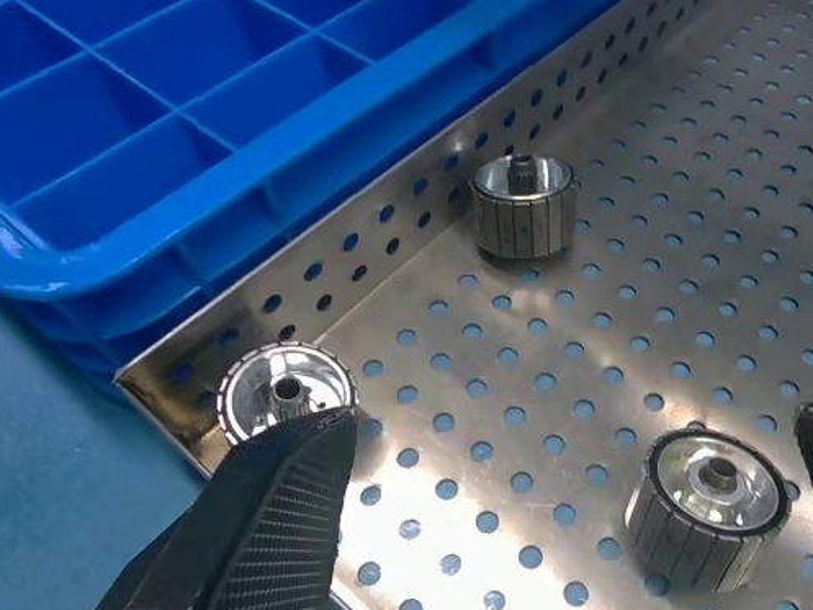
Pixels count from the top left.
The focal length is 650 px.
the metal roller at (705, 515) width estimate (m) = 0.03
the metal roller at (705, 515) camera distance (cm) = 16
